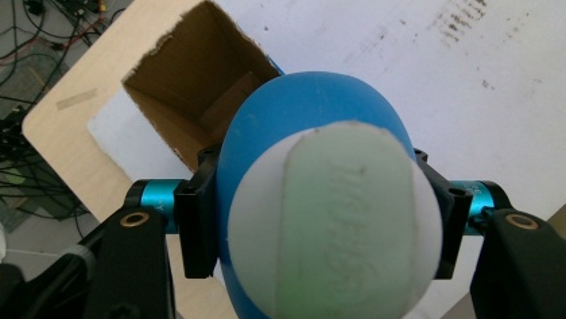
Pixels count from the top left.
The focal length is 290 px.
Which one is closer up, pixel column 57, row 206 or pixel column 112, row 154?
pixel column 112, row 154
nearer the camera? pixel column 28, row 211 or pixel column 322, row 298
pixel column 322, row 298
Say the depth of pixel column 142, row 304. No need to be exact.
0.05 metres
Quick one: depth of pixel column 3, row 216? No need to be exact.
1.17 metres
